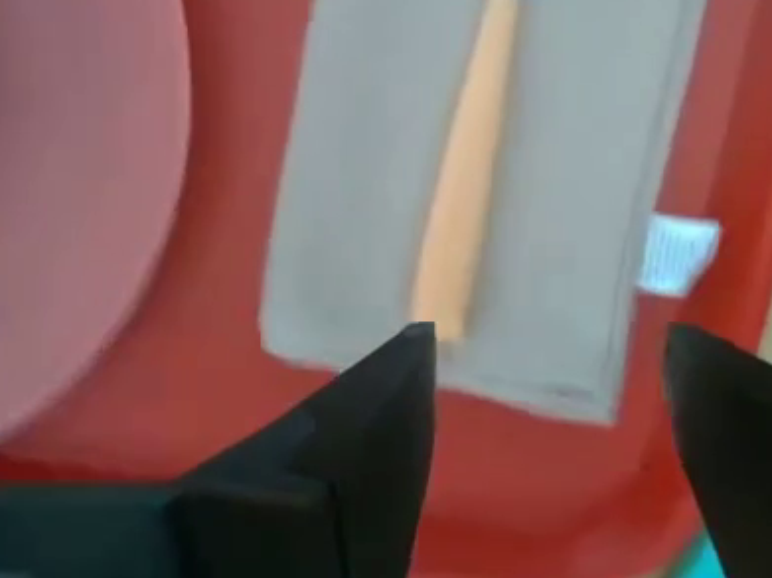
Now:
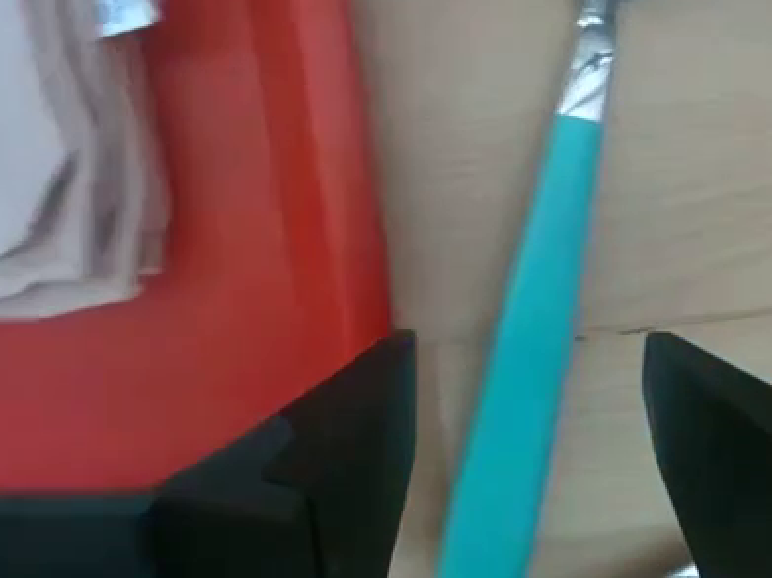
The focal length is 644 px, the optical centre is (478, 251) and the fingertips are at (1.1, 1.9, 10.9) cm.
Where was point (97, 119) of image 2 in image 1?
[630, 333]
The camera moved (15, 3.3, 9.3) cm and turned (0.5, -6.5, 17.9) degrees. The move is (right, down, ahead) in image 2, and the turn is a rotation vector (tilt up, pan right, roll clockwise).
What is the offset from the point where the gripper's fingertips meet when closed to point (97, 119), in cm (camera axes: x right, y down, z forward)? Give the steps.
Match in image 1: (630, 333)
Lens distortion: small
Corrected for the turn = (630, 333) rotated by (-0.5, 6.5, -17.9) degrees = (728, 277)
Disparity in x = 728 - 97 = 631 px
Pixels from centre = 728 - 478 = 250 px
Depth = (focal length × move right - pixels from centre × move ahead) / disparity = (644 × 15 - 250 × 9.3) / 631 = (9660 - 2325) / 631 = 7335 / 631 = 11.6 cm
Right of the camera = (x - centre x) × depth / focal length = (97 - 478) × 11.6 / 644 = -6.9 cm
Down from the camera = (y - centre y) × depth / focal length = (119 - 251) × 11.6 / 644 = -2.4 cm
Offset = (right, down, depth) - fingertips = (-6.9, -2.4, 11.6) - (1.1, 1.9, 10.9) = (-8.0, -4.3, 0.7) cm
If I closed now, would that point be between the fingertips? no
